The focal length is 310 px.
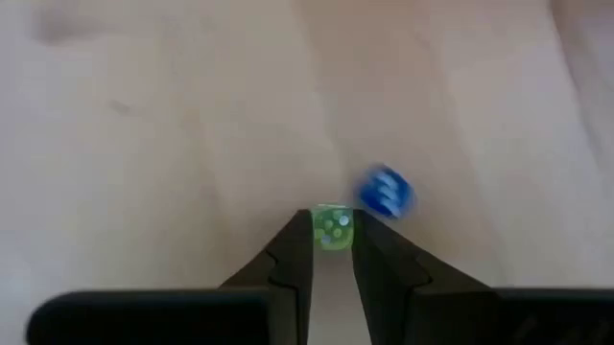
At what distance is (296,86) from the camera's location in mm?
115

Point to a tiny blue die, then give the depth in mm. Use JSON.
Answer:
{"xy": [386, 190], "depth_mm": 108}

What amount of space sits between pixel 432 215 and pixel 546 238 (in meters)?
0.04

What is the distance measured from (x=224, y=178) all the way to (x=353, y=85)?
0.192ft

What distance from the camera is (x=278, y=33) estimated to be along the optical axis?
11.5cm

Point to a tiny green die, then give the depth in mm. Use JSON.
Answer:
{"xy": [333, 228], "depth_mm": 104}

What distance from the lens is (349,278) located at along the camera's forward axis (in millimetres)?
113

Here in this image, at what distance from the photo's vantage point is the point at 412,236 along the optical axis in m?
0.12

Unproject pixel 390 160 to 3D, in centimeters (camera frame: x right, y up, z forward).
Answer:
(3.1, 0.5, 11.5)

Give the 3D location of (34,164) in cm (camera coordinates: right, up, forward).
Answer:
(-9.7, 0.3, 11.0)

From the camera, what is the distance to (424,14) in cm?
11.7

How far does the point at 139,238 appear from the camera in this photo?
11.1 cm

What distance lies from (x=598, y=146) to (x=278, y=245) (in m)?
0.13

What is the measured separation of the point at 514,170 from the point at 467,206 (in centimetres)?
2.3

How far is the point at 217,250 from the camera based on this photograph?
11.2cm

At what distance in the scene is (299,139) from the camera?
0.11 m
